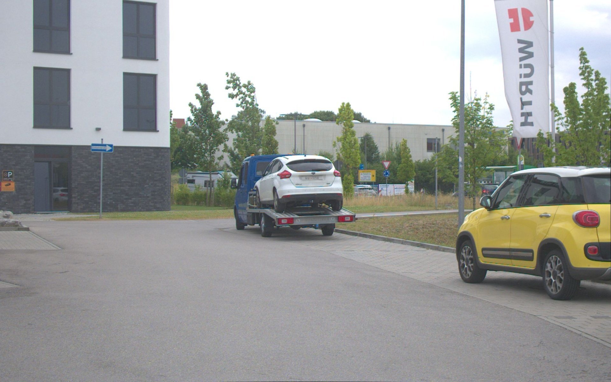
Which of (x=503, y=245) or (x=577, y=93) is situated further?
(x=577, y=93)

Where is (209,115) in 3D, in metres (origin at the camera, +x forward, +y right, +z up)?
(58.72, -5.07, 3.85)

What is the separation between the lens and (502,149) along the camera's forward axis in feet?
106

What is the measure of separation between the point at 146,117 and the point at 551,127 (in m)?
23.5

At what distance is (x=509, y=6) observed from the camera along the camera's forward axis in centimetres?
3018

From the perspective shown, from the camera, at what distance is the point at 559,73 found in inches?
1164

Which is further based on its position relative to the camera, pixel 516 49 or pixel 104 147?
pixel 104 147

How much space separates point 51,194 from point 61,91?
4.34m

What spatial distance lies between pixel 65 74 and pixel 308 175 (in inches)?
874

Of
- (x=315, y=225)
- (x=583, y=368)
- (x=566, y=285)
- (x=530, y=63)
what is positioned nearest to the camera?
(x=583, y=368)

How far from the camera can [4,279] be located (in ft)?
48.8

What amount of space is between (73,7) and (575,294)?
3731 centimetres

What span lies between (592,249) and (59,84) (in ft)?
120

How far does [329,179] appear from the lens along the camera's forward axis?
91.0 feet

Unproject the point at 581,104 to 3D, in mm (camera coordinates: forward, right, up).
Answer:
(25470, 6491, 1924)

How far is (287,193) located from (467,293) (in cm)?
1375

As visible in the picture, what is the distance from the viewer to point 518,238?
1461cm

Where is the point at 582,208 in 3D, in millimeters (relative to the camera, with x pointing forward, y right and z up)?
(13236, 3382, -265)

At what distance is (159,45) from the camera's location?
161ft

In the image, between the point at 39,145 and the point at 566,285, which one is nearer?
the point at 566,285

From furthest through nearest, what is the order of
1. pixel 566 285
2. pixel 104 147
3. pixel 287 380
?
pixel 104 147 > pixel 566 285 > pixel 287 380

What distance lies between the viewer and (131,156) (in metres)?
48.1

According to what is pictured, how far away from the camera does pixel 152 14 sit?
1940 inches
